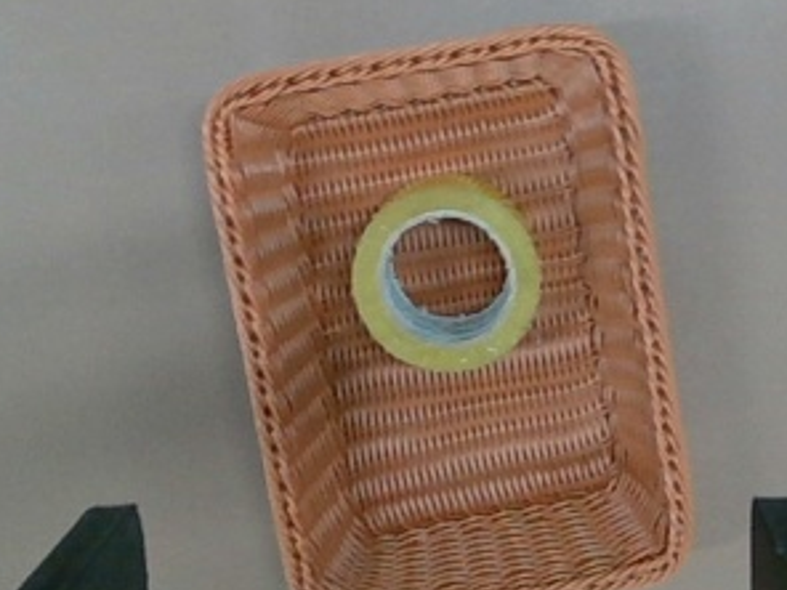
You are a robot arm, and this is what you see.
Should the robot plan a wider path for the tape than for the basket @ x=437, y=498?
No.
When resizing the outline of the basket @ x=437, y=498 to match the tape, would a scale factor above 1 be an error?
Yes.
